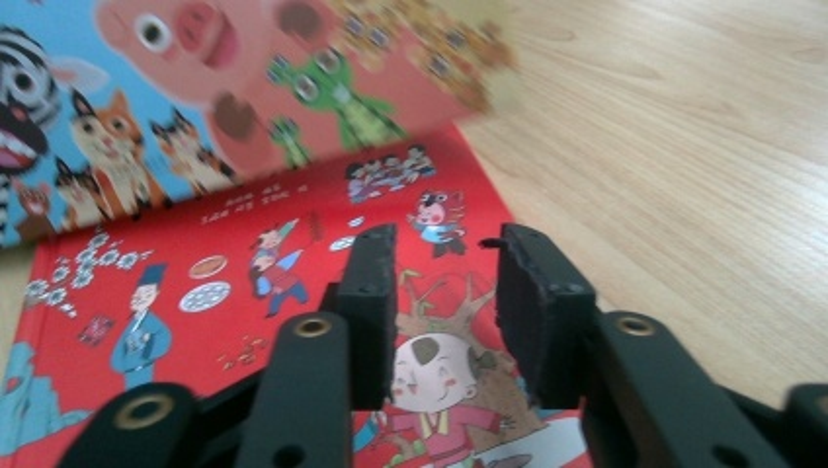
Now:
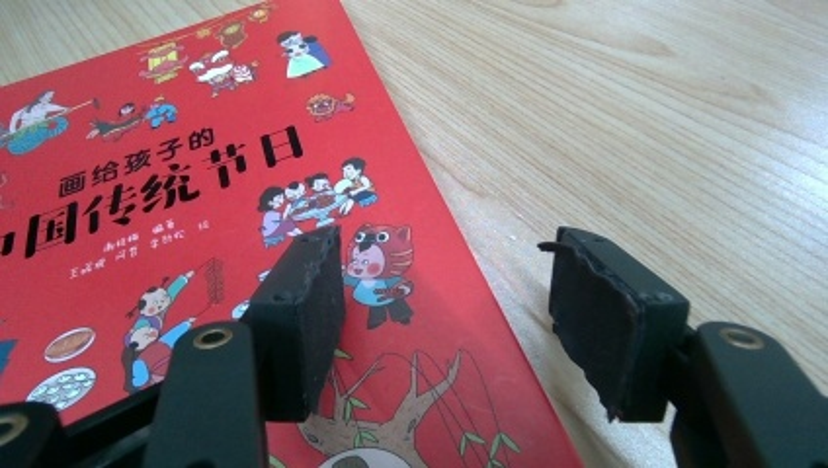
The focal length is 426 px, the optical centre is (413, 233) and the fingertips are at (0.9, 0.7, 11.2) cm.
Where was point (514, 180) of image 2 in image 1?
[538, 165]
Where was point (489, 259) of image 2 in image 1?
[520, 218]
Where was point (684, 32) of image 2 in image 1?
[671, 61]
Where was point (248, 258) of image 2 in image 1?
[340, 211]
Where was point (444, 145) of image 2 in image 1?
[483, 139]
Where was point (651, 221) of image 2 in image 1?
[643, 195]
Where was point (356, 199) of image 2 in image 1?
[420, 172]
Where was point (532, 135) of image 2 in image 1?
[551, 134]
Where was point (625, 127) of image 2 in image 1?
[623, 129]
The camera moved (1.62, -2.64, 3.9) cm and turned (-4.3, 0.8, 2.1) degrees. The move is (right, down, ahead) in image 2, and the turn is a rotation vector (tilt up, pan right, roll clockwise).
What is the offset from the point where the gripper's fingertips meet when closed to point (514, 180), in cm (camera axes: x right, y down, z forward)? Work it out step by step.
Same point in image 1: (538, 165)
Lens distortion: small
Corrected for the turn = (538, 165) rotated by (4.3, -0.8, -2.1) degrees = (530, 128)
Parallax in y = 128 − 180 = -52 px
Pixels from centre = 128 − 233 = -105 px
Depth = (focal length × move down − pixels from centre × move ahead) / parallax = (426 × (-2.64) − (-105) × 3.9) / (-52) = (-1124.64 − (-409.5)) / (-52) = -715.14 / (-52) = 13.8 cm
Right of the camera = (x − centre x) × depth / focal length = (514 − 413) × 13.8 / 426 = 3.3 cm
Down from the camera = (y − centre y) × depth / focal length = (180 − 233) × 13.8 / 426 = -1.7 cm
Offset = (right, down, depth) − fingertips = (3.3, -1.7, 13.8) − (0.9, 0.7, 11.2) = (2.4, -2.4, 2.6) cm
Would the fingertips close on that exact spot? no
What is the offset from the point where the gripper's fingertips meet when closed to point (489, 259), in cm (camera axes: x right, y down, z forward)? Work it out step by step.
Same point in image 1: (520, 218)
Lens distortion: small
Corrected for the turn = (520, 218) rotated by (4.3, -0.8, -2.1) degrees = (513, 182)
Parallax in y = 182 − 259 = -77 px
Pixels from centre = 182 − 233 = -51 px
Depth = (focal length × move down − pixels from centre × move ahead) / parallax = (426 × (-2.64) − (-51) × 3.9) / (-77) = (-1124.64 − (-198.9)) / (-77) = -925.74 / (-77) = 12.0 cm
Right of the camera = (x − centre x) × depth / focal length = (489 − 413) × 12.0 / 426 = 2.1 cm
Down from the camera = (y − centre y) × depth / focal length = (259 − 233) × 12.0 / 426 = 0.7 cm
Offset = (right, down, depth) − fingertips = (2.1, 0.7, 12.0) − (0.9, 0.7, 11.2) = (1.2, 0.0, 0.8) cm
Would the fingertips close on that exact spot? maybe
